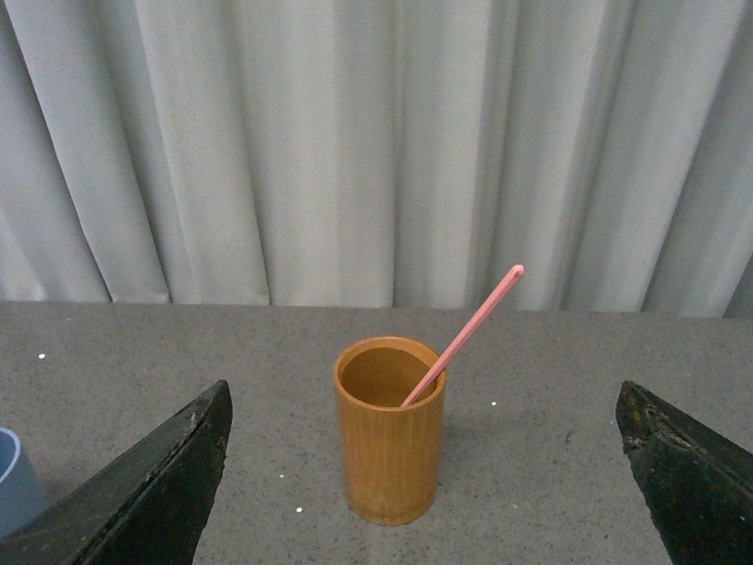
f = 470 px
For the next grasp on the pink chopstick, shift left or shift right? -> right
Would the gripper still be short of the pink chopstick after advancing 10 cm in the direction it points? -> yes
